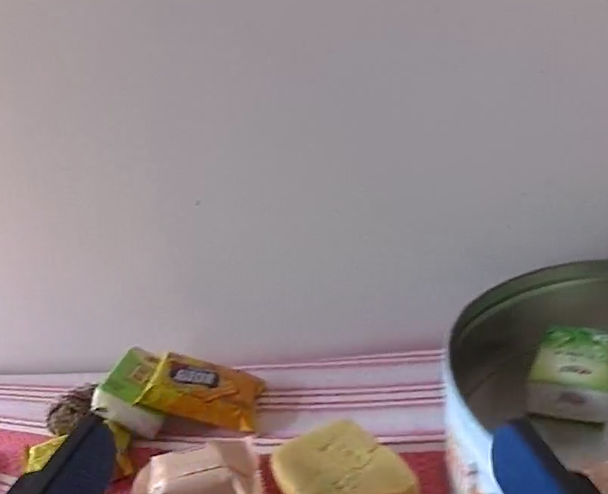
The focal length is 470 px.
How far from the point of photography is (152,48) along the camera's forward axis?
0.311 metres

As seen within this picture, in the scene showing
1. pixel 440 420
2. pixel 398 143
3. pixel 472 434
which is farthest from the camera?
pixel 398 143

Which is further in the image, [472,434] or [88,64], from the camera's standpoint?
[88,64]

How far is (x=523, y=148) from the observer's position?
0.980 ft

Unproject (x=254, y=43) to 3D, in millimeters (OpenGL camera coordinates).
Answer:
(-34, 141, -302)

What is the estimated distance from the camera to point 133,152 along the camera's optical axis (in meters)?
0.336

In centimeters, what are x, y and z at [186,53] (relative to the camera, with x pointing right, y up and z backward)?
(-8.3, 13.9, -30.9)

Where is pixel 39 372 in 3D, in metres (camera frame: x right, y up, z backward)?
(-0.269, -0.123, -0.410)

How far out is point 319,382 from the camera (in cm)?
34.2

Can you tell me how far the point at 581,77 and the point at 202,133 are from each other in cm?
27.7

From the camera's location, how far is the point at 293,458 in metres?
0.222

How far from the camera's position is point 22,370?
1.353ft

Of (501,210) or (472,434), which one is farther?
(501,210)

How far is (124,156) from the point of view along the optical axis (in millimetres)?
338

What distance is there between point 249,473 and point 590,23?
0.371m

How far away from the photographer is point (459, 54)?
0.286m

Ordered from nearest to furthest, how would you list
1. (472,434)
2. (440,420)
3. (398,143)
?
(472,434) → (440,420) → (398,143)

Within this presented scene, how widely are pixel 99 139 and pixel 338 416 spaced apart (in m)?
0.272

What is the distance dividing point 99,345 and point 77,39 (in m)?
0.264

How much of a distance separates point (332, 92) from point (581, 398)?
9.84 inches

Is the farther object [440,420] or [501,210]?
[501,210]

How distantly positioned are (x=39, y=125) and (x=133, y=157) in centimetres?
9.8

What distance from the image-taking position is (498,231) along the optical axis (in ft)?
1.045
